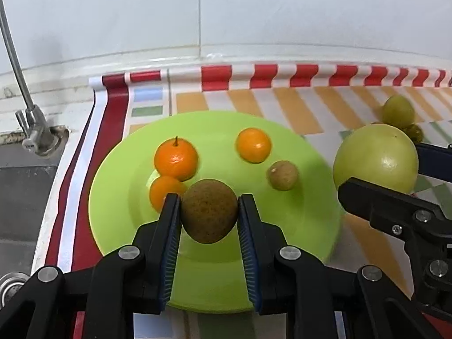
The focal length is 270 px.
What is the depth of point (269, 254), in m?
0.079
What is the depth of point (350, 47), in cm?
39.6
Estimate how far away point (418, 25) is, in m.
0.374
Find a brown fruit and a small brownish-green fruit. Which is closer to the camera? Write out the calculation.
Brown fruit: pixel (210, 200), depth ≈ 10.8 cm
Small brownish-green fruit: pixel (282, 174), depth ≈ 23.3 cm
Depths: 10.8 < 23.3
Closer to the camera: brown fruit
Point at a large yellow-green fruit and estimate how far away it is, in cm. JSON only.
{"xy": [378, 154], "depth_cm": 11.3}
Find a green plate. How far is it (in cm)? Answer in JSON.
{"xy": [208, 282], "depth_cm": 16.8}
